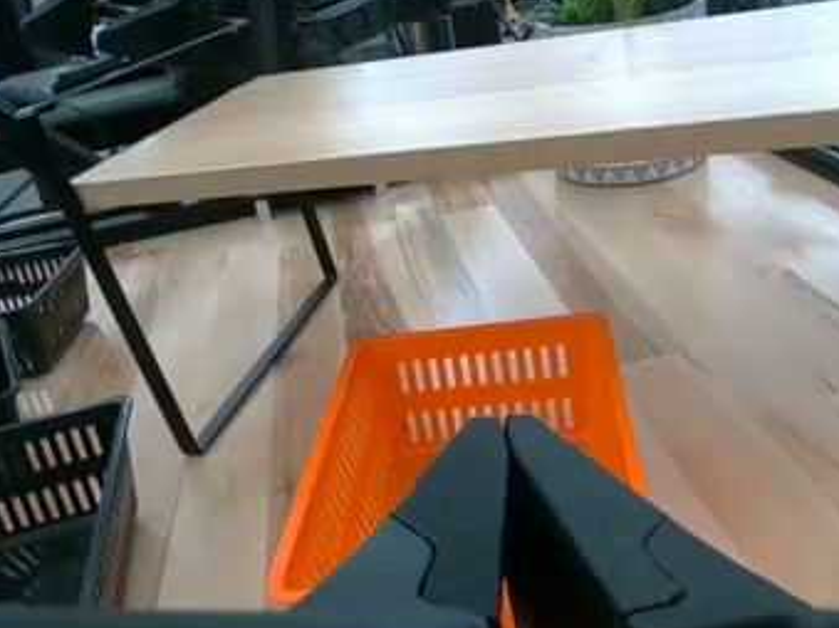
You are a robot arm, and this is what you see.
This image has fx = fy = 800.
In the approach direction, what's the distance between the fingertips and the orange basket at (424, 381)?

It's 23.7 cm.

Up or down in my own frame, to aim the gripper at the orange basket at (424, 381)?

It's down in the gripper's frame.

